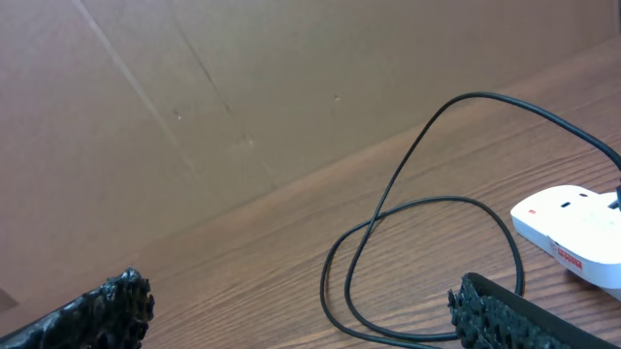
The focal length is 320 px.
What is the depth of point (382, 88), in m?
0.579
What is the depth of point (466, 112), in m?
0.547
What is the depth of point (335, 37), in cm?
54.8
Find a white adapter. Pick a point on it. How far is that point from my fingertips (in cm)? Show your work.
Where the fingertips would meet: at (306, 288), depth ≈ 9.5 cm
White adapter: at (546, 216), depth ≈ 26.9 cm
Ahead = object depth − fingertip depth = 26.9 − 9.5 = 17.4 cm
Right of the fingertips ≈ 20.6 cm
Down from the fingertips ≈ 0.3 cm
Total distance = √(ahead² + right² + down²) = √(17.4² + 20.6² + 0.3²) = 27.0 cm
